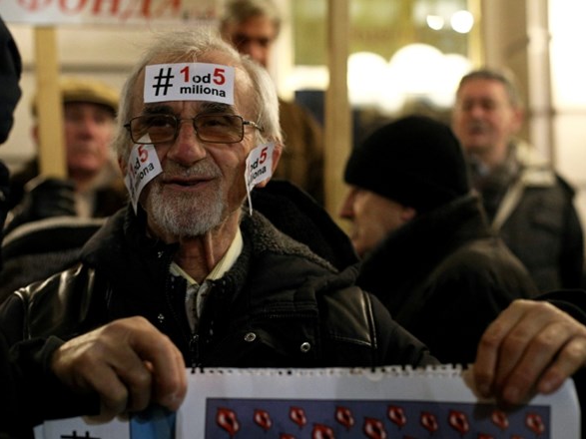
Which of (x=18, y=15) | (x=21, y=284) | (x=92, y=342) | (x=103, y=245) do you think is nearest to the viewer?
(x=92, y=342)

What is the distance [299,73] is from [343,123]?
4.99 m

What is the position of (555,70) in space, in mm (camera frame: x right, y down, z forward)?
(1939, -1102, 8336)

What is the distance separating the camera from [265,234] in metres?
2.56

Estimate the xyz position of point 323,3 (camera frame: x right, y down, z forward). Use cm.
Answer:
(25, -175, 910)

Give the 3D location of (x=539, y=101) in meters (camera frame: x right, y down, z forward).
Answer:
(1.81, -0.87, 8.29)

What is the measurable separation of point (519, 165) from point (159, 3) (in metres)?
1.92

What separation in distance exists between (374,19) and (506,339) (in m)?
8.20

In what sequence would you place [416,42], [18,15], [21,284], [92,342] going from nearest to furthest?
[92,342] → [21,284] → [18,15] → [416,42]

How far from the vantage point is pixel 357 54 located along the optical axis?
9.38 meters

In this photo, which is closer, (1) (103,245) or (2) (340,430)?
(2) (340,430)

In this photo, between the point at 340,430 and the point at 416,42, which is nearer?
the point at 340,430

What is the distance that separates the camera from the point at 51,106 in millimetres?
3939

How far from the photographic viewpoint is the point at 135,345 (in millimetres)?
1757

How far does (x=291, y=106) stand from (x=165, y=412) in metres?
2.87

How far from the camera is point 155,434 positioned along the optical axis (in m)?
1.86

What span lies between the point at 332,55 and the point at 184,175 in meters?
1.55

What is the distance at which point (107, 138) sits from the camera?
187 inches

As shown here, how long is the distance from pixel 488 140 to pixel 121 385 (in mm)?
3530

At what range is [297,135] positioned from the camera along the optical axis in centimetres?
455

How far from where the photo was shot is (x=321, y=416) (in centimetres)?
189

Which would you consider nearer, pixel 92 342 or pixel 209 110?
pixel 92 342

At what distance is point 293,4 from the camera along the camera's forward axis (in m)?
9.09
